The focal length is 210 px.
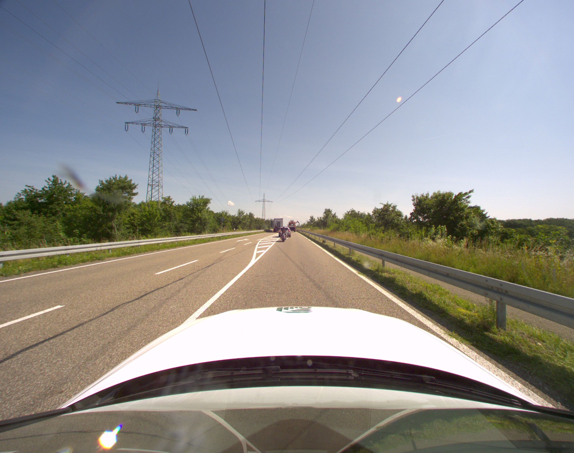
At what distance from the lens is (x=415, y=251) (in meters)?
10.4

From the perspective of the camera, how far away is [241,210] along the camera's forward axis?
5535 cm

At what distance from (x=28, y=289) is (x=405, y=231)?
121ft

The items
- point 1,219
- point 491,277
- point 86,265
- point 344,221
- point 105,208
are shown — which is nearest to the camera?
point 491,277

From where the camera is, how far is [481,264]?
6.57 meters

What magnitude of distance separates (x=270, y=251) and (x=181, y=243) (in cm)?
843

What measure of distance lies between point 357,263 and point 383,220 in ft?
90.2

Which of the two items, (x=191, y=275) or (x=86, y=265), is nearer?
(x=191, y=275)

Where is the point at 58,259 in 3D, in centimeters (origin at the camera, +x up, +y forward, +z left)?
(-130, 836, 904)

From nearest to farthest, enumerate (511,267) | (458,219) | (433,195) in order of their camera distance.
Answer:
(511,267), (458,219), (433,195)

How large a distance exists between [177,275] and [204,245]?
1136 cm

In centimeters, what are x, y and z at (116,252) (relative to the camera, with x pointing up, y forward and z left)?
(-141, 1137, 922)

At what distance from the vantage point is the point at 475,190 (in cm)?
2028

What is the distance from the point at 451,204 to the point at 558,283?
59.6 ft

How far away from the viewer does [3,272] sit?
670 cm

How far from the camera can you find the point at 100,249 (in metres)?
10.3

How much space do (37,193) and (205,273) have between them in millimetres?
33295

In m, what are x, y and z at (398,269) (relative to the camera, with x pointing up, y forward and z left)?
(-1.55, 7.55, -3.76)

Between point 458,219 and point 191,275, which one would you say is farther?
point 458,219

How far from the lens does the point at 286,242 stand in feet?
67.8

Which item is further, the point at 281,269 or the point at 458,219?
the point at 458,219

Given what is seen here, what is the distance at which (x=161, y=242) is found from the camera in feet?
50.4

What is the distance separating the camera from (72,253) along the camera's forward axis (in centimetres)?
910
